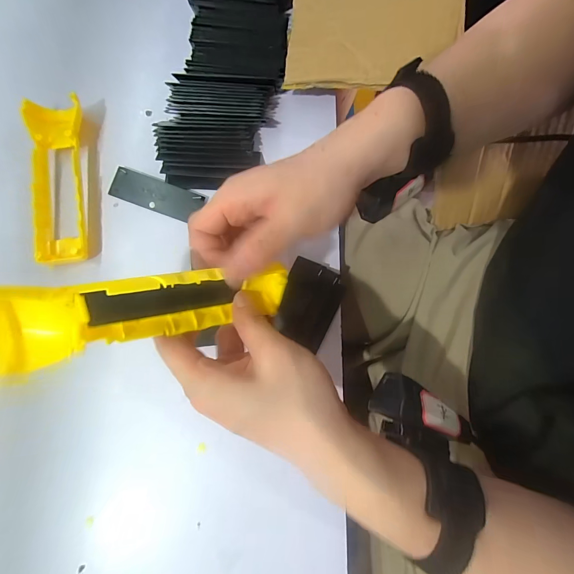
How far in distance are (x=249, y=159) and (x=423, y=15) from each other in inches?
7.55

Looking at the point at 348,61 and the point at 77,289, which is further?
the point at 348,61

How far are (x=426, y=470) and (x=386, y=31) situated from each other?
0.347m

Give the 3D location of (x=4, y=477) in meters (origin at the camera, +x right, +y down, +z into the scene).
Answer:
(-0.270, 0.182, 0.305)

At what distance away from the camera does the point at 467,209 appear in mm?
340

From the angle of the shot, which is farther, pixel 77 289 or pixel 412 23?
pixel 412 23

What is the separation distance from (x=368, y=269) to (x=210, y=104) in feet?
0.728

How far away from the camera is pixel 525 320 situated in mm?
228

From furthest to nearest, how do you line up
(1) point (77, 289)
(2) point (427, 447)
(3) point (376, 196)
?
(3) point (376, 196) > (2) point (427, 447) > (1) point (77, 289)

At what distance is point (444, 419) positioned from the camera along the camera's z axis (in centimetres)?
22.2

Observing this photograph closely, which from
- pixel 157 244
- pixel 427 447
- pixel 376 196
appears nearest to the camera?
pixel 427 447

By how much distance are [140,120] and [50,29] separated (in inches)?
6.41

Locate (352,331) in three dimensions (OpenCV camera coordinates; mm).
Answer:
(75, 51, 366)

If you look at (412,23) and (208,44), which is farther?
(208,44)

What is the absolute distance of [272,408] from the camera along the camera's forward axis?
0.171m

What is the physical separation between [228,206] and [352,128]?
0.309 ft

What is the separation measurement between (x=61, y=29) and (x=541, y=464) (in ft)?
1.991

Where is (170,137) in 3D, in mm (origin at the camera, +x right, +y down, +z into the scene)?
(-112, -143, 306)

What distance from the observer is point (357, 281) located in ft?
1.072

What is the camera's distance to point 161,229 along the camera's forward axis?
0.310 m

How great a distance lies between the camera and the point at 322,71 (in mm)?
295

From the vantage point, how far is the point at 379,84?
288mm

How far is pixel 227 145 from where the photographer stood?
0.307 meters
